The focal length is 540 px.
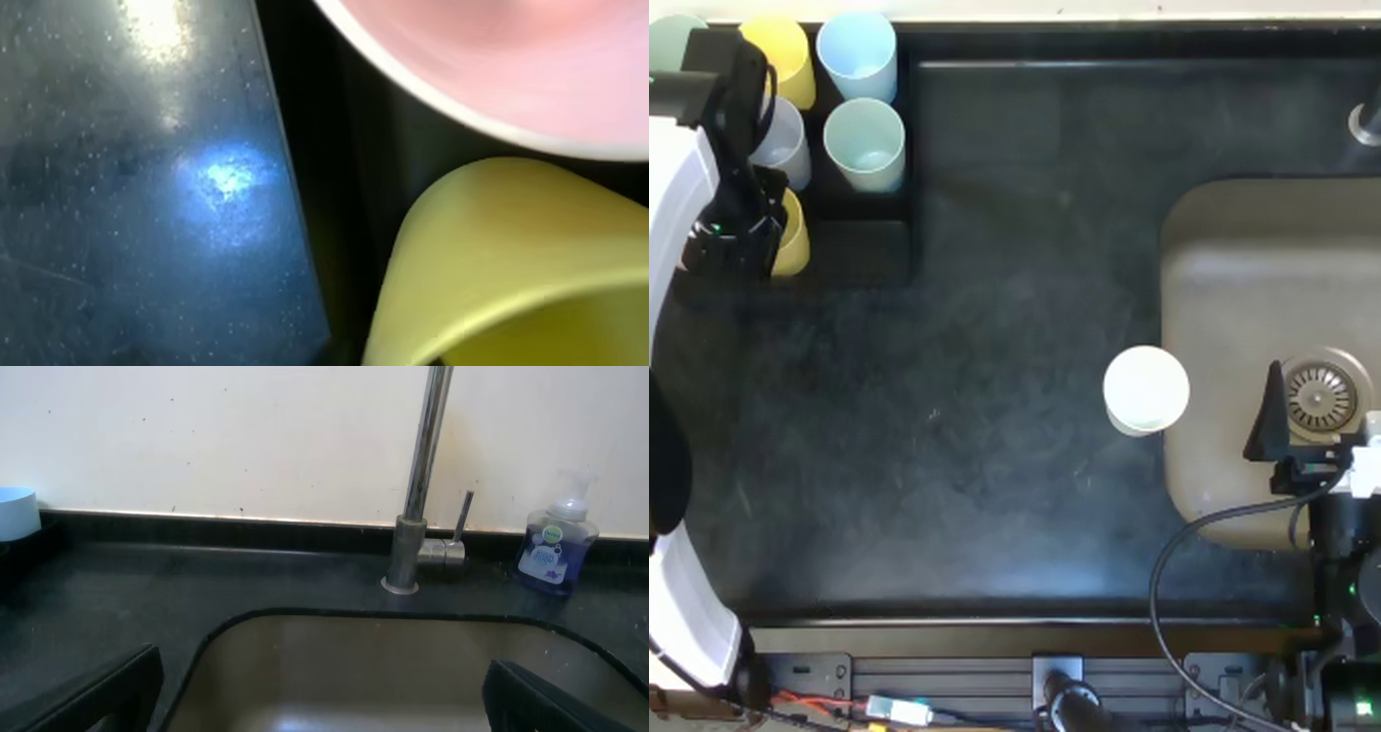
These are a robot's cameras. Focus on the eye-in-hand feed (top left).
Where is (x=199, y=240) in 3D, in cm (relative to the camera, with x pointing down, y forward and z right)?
(1.6, 15.4, -3.5)

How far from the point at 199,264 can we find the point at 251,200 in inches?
1.02

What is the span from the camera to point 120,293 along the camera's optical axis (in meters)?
0.16

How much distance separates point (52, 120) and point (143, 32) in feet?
0.12

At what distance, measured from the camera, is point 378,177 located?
5.44 inches

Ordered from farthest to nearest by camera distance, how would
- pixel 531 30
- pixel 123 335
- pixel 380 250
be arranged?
pixel 123 335 > pixel 380 250 > pixel 531 30

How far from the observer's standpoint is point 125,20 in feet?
0.45

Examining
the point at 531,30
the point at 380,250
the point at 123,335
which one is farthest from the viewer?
the point at 123,335

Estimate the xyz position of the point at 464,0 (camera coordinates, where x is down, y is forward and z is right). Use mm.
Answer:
(-42, 125, 32)

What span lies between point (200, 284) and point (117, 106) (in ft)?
0.18

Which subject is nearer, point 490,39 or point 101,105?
point 490,39

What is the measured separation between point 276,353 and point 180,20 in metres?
0.10

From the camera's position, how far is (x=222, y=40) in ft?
0.45

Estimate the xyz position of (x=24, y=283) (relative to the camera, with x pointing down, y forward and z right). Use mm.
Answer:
(31, 164, -90)

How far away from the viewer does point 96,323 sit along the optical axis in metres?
0.17

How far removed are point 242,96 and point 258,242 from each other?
0.132ft

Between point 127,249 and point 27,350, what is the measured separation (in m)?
0.05

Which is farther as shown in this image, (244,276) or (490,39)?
(244,276)

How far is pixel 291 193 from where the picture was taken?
0.15 metres

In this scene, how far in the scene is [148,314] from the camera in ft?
0.54

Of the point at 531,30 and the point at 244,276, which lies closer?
the point at 531,30

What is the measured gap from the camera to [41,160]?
0.15m

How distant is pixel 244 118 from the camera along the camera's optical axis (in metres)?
0.14
